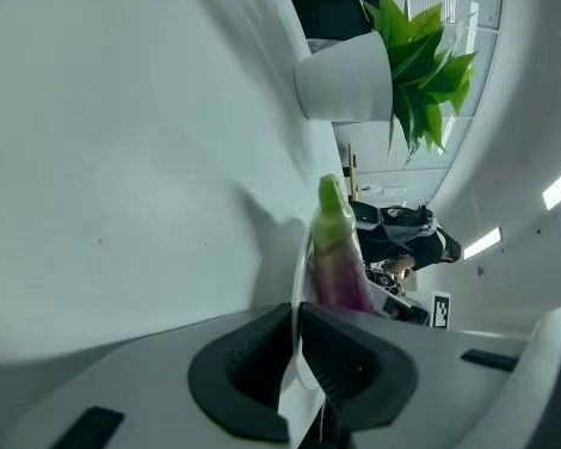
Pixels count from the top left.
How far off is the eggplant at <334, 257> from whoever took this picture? 4.7 in
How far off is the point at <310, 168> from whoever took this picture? 8.4 in
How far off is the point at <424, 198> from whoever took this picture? 121.0 in
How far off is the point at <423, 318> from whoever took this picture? 6.9 in
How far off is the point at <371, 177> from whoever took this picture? 110.6 in
